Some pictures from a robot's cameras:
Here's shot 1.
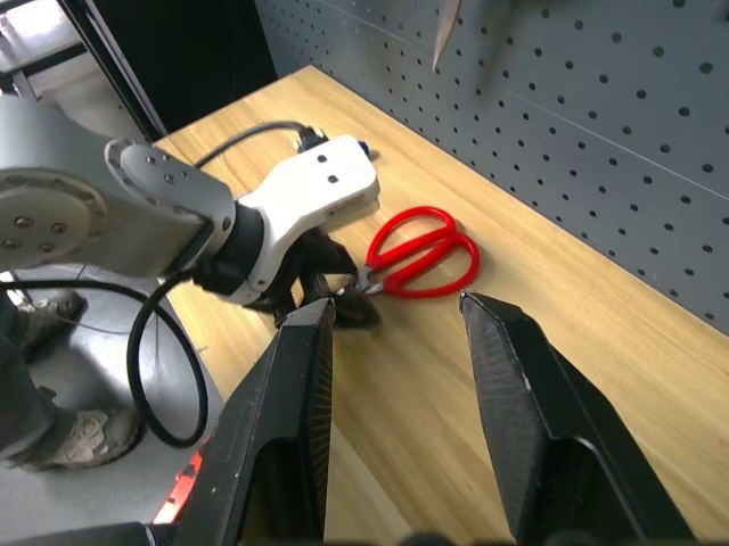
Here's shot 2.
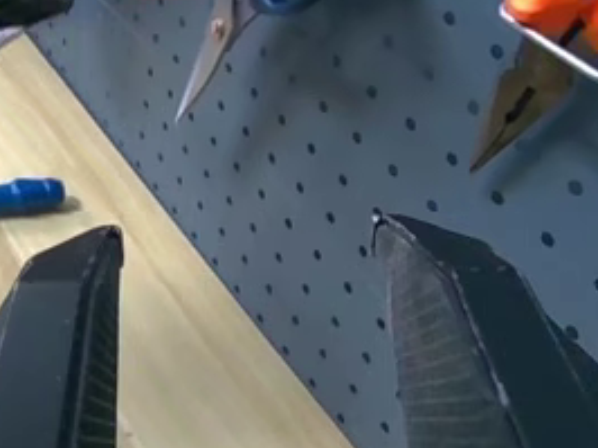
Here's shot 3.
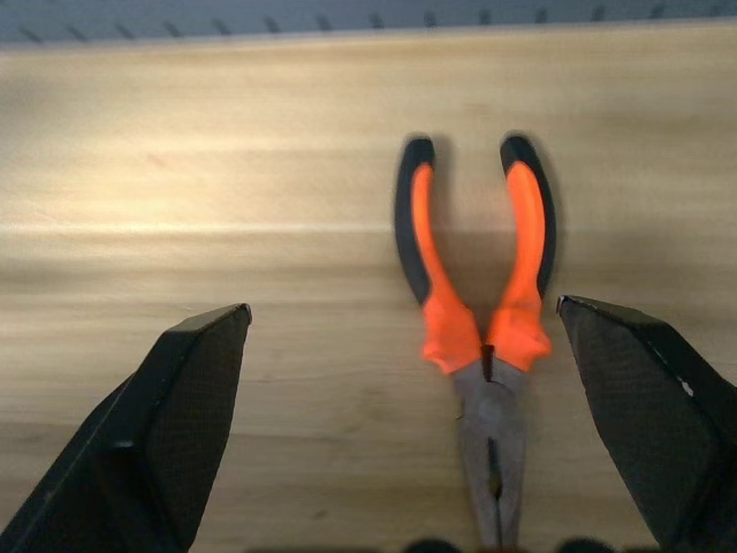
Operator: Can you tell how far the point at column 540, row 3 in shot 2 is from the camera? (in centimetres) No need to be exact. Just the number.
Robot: 26
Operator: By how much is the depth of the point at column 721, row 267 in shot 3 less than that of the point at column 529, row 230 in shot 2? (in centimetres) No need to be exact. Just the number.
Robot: 15
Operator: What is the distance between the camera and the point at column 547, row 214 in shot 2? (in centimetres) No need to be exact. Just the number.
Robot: 31
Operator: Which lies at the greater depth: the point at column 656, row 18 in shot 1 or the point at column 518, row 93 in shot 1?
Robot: point at column 518, row 93 in shot 1
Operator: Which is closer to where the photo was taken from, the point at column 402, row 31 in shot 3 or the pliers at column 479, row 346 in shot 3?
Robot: pliers at column 479, row 346 in shot 3
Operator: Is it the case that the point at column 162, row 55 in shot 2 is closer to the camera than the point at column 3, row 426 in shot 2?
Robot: nope
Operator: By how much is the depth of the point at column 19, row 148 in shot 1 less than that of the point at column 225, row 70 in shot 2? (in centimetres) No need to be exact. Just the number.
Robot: 29
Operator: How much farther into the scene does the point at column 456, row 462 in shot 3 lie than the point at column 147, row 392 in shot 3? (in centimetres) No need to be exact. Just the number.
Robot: 10
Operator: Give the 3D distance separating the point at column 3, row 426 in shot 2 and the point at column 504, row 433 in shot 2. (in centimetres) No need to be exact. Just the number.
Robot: 4
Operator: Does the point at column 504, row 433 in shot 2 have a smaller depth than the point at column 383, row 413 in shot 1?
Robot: yep
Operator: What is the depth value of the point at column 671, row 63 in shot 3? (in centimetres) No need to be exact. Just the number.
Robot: 20
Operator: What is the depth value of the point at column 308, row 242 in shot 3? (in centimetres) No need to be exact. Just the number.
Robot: 20
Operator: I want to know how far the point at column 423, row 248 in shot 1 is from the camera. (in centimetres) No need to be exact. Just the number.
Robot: 39
